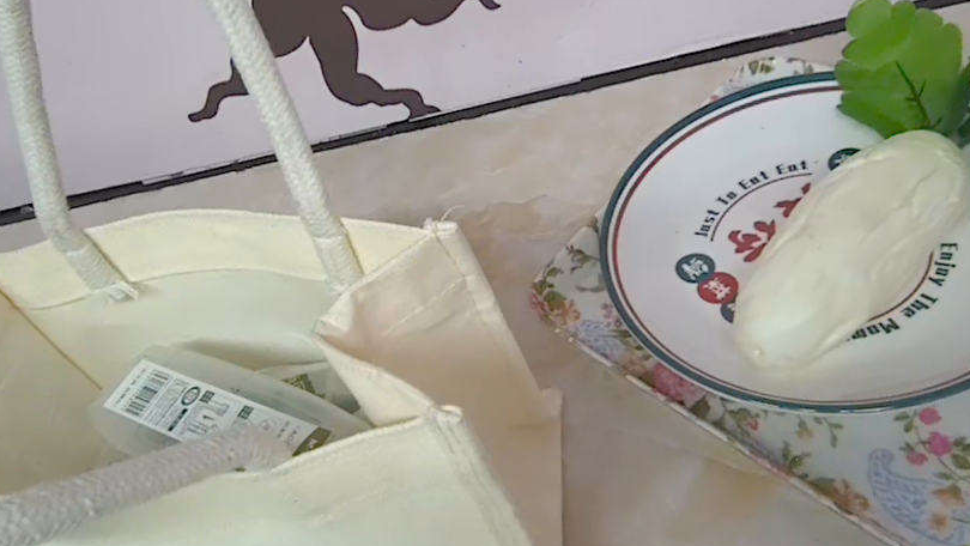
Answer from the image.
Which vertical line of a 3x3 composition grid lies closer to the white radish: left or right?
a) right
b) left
a)
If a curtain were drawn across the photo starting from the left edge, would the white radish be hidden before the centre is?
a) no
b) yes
a)
